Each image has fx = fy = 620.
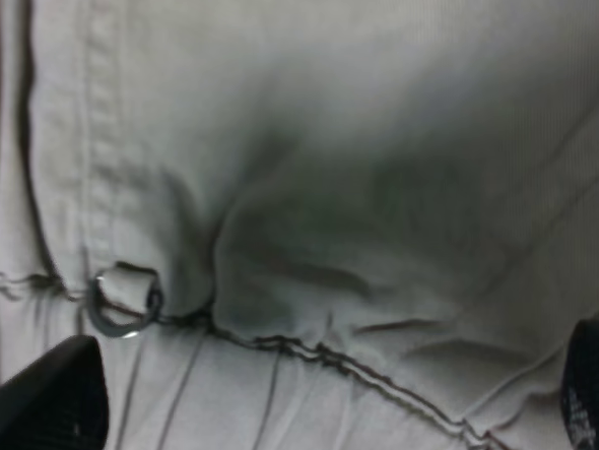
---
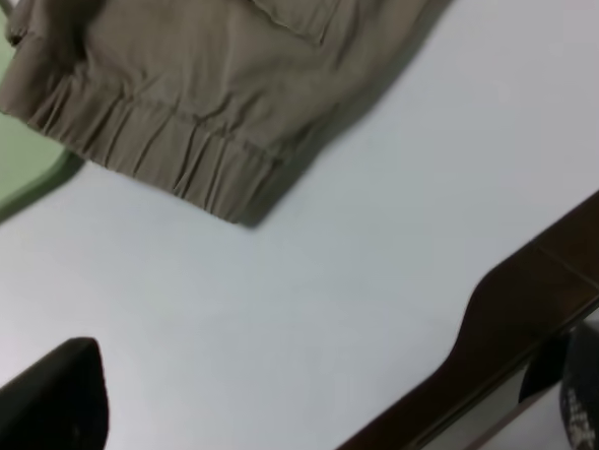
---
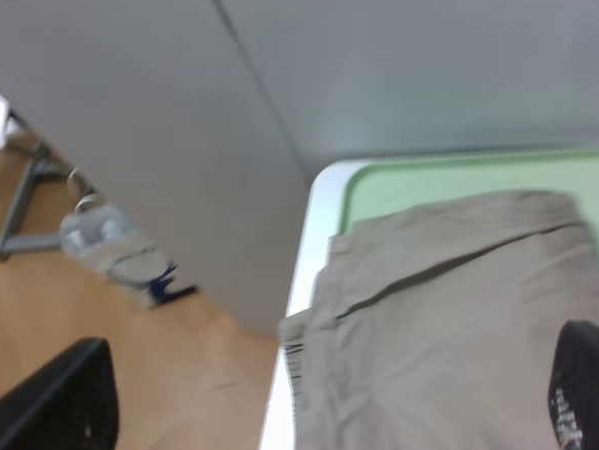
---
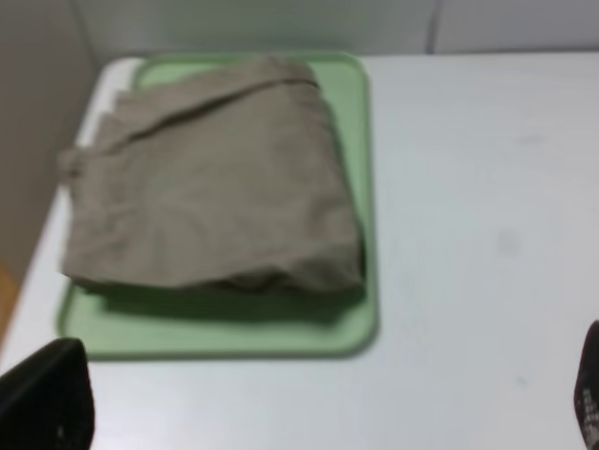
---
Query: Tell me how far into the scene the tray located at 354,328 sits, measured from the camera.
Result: about 503 millimeters
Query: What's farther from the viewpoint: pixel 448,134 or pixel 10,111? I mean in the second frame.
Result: pixel 448,134
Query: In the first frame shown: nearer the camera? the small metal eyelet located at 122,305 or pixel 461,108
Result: pixel 461,108
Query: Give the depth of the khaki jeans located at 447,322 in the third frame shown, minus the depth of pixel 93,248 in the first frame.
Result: 323 millimeters
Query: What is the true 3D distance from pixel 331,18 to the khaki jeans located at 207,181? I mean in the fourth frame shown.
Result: about 257 millimeters
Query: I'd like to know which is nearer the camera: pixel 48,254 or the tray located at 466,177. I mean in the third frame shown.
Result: the tray located at 466,177
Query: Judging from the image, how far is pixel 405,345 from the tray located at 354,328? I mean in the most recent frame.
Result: about 42 millimeters
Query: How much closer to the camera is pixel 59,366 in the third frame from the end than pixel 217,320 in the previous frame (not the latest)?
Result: 1367 millimeters
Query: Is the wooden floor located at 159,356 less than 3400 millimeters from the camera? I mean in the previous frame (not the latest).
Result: yes
